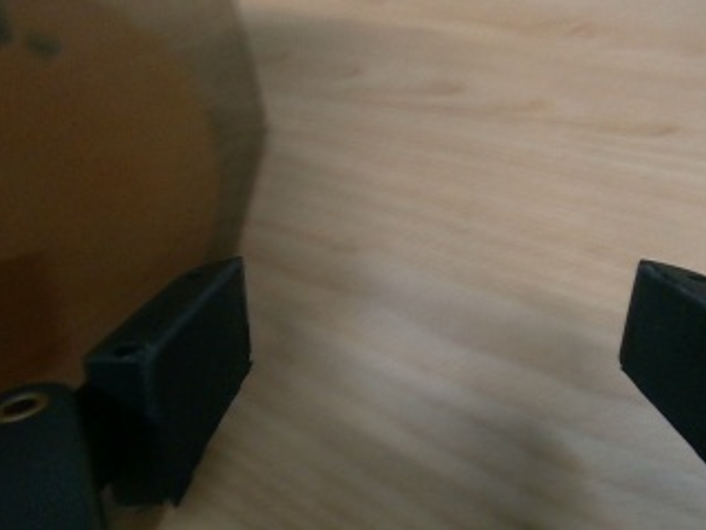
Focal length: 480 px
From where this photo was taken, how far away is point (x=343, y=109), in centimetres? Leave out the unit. 20.8
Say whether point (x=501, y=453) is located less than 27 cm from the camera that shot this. Yes.
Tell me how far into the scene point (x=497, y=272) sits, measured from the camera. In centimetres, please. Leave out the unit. 14.7
